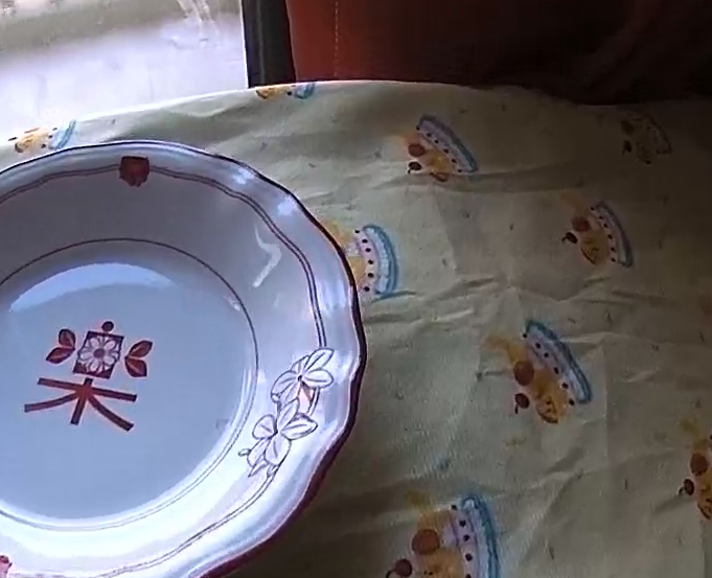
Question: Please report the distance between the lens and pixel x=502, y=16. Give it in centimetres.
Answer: 30.1

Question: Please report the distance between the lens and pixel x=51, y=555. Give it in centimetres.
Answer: 15.3

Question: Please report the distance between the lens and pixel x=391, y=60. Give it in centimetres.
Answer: 33.3

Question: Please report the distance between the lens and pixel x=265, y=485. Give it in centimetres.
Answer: 16.4

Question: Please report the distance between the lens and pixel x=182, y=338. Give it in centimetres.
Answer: 21.4

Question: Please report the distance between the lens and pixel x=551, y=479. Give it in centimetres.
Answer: 20.4

